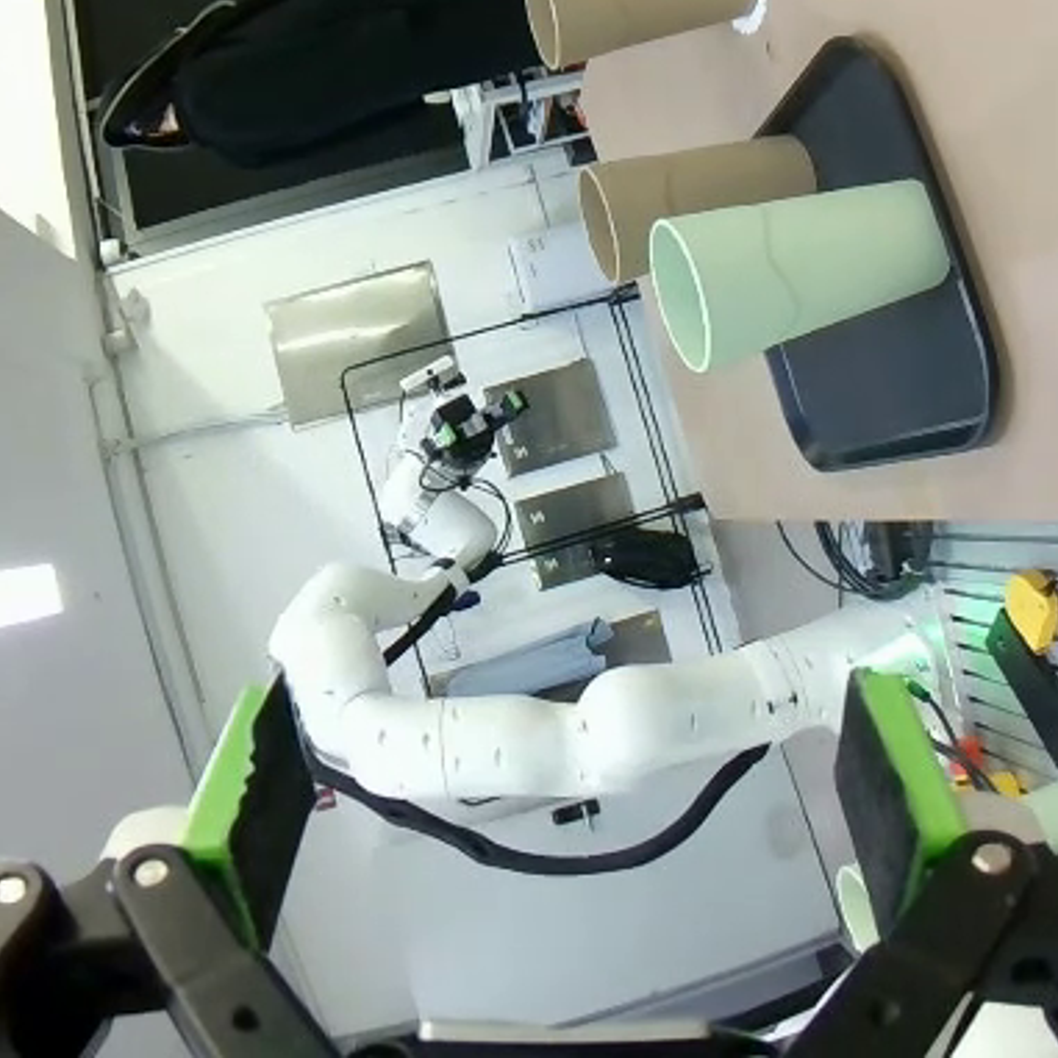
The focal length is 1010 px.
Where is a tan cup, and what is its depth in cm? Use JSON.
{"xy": [628, 195], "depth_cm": 65.4}
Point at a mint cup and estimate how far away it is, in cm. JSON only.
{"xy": [751, 279], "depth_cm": 51.0}
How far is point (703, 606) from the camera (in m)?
4.15
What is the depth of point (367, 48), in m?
2.40
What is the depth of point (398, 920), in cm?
394.6
